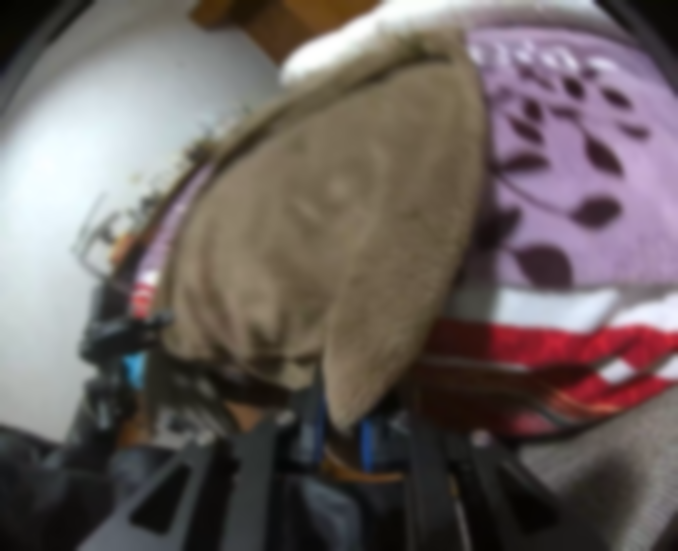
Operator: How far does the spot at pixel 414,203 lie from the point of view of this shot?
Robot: roughly 0.099 metres
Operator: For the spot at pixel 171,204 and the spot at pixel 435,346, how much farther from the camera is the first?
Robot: roughly 1.314 metres
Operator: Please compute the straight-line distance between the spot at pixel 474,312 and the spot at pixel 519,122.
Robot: roughly 0.122 metres
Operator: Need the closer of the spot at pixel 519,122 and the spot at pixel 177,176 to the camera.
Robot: the spot at pixel 519,122
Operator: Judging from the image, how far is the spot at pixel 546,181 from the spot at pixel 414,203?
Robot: roughly 0.072 metres
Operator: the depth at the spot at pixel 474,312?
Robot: roughly 0.109 metres
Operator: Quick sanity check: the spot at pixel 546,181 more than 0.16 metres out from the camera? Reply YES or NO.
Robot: NO
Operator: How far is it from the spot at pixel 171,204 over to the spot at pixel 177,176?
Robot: roughly 0.456 metres
